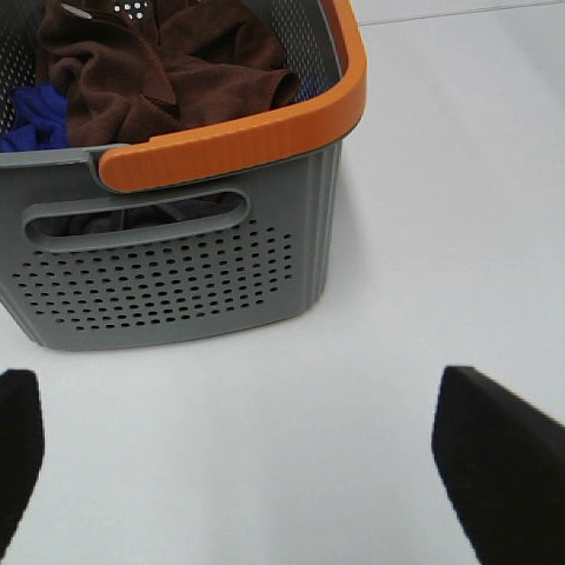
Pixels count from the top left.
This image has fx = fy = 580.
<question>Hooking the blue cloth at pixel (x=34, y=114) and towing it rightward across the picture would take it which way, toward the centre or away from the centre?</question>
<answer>toward the centre</answer>
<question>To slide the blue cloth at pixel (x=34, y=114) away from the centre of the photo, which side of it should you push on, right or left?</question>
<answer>right</answer>
